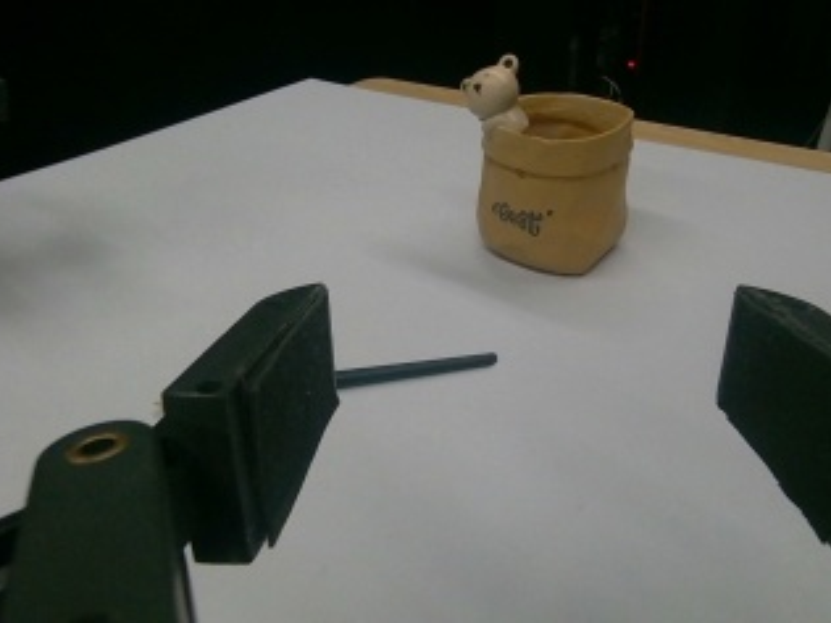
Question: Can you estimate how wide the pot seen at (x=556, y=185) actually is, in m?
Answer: 0.076

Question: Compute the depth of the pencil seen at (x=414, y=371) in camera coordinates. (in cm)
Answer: 25.7

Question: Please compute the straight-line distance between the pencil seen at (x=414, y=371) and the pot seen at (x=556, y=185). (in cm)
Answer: 11.4

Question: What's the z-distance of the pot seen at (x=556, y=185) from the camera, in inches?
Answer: 11.1

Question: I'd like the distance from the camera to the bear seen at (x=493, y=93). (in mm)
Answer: 279

